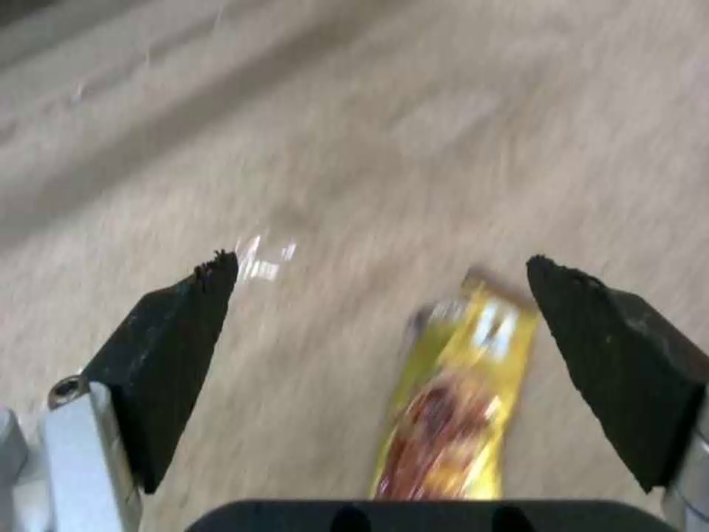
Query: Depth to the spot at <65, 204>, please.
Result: 44.5 cm
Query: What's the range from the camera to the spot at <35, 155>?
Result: 51.2 cm
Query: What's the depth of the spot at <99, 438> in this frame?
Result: 6.2 cm
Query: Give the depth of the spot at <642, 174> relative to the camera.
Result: 34.7 cm
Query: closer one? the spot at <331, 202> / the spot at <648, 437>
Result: the spot at <648, 437>
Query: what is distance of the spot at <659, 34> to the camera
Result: 46.3 cm
